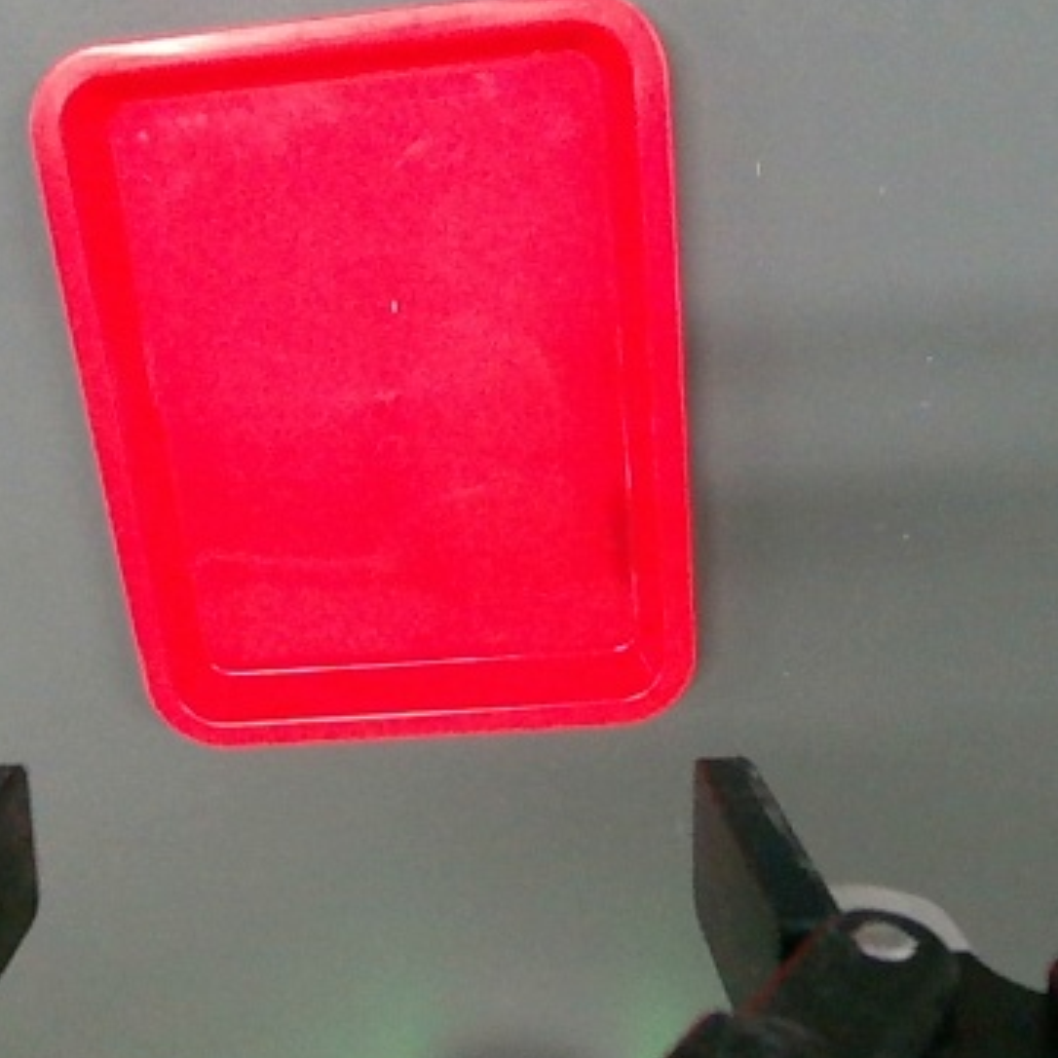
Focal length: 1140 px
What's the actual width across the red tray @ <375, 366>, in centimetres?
Approx. 27 centimetres

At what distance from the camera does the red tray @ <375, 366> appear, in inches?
Approx. 20 inches

